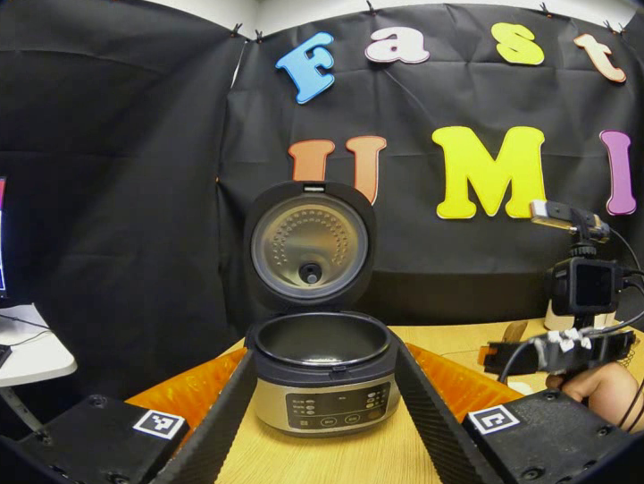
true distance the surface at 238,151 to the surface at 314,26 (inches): 27.1
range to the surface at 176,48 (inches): 27.5
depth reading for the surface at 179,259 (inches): 33.5
